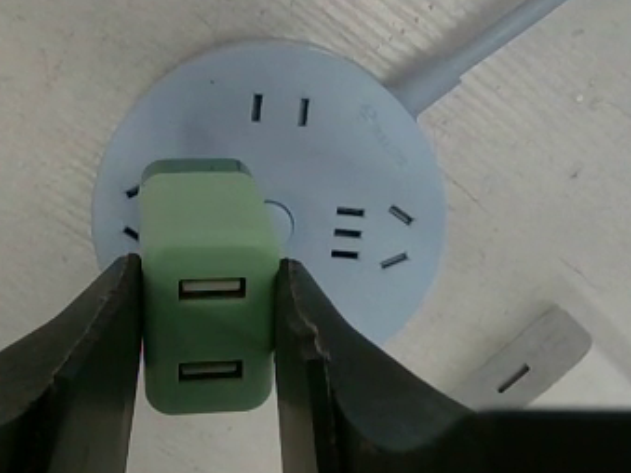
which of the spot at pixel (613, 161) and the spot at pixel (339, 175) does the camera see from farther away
The spot at pixel (613, 161) is further.
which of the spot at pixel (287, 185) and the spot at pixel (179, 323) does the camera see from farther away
The spot at pixel (287, 185) is further.
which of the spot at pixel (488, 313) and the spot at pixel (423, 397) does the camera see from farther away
The spot at pixel (488, 313) is further.
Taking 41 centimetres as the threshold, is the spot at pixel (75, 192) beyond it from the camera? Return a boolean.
false
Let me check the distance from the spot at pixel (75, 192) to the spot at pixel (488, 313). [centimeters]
14.2 centimetres
